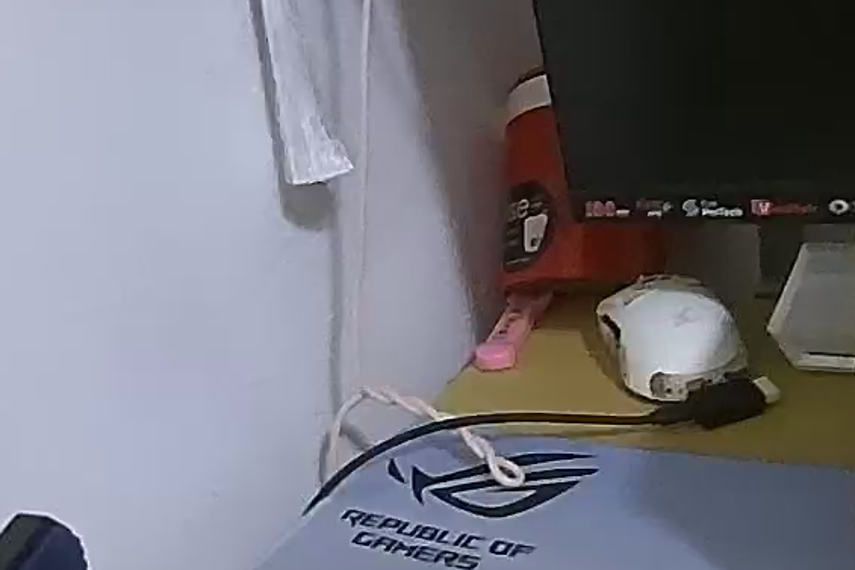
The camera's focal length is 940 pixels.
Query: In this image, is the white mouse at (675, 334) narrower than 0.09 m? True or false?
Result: True.
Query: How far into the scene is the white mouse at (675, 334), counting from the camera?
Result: 44.2 cm.
